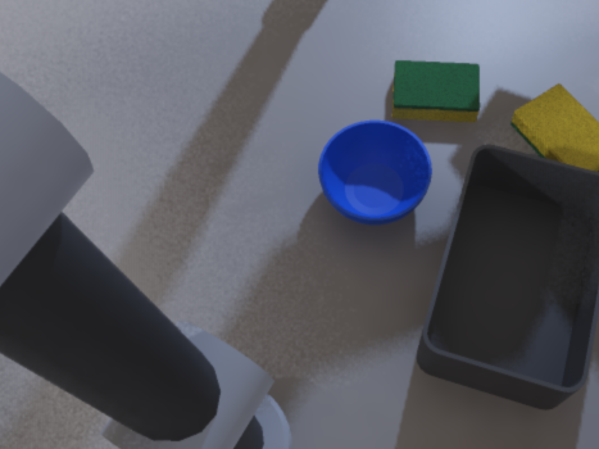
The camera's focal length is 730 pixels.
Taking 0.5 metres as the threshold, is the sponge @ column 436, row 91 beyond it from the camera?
yes
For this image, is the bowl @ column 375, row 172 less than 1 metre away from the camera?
yes
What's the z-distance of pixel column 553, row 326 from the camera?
About 0.674 metres from the camera.
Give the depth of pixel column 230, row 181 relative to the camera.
About 0.768 metres.
